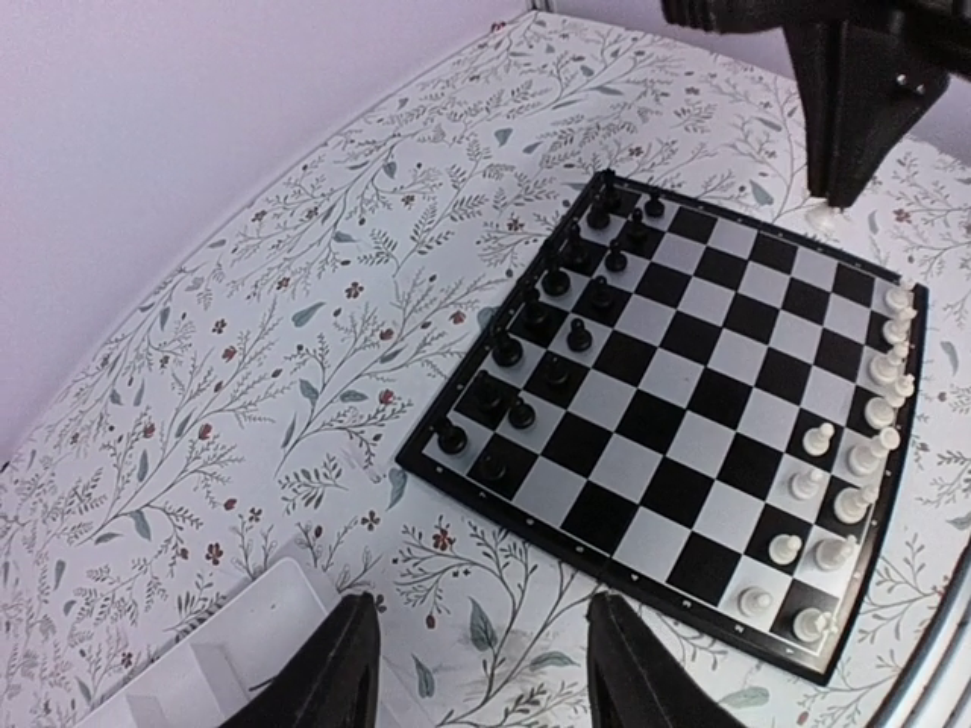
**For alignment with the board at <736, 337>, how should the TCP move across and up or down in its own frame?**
Right: 6.2 in, down: 1.2 in.

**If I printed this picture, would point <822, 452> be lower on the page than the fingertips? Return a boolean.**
False.

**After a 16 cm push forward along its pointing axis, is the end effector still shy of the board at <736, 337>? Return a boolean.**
True

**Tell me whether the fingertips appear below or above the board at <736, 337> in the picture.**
Below.

